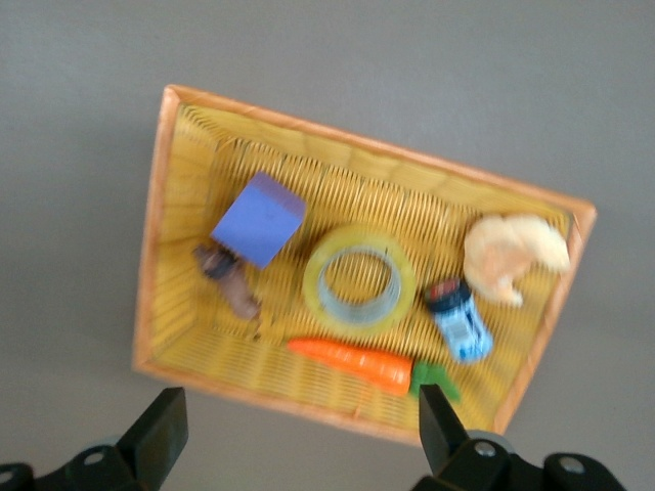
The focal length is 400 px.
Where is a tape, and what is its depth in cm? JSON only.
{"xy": [369, 317], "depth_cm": 40.9}
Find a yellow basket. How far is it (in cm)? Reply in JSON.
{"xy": [420, 198], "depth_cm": 40.7}
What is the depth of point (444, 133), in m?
0.396
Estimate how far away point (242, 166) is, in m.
0.400
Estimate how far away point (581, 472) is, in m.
0.092
